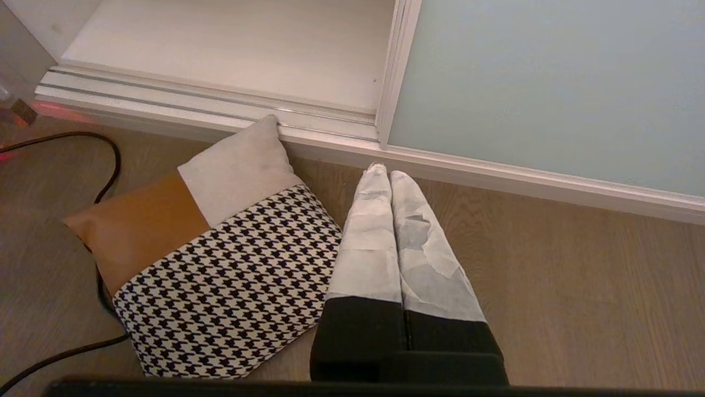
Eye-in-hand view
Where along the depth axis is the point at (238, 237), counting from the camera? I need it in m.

0.617 meters.

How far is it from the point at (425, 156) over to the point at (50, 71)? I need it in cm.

88.4 centimeters.

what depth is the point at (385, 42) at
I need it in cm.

91.0 centimeters.

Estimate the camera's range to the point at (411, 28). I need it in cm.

51.4 centimeters.

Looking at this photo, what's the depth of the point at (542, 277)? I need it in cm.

77.0 centimeters.

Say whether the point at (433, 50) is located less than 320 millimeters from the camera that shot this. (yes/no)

No.

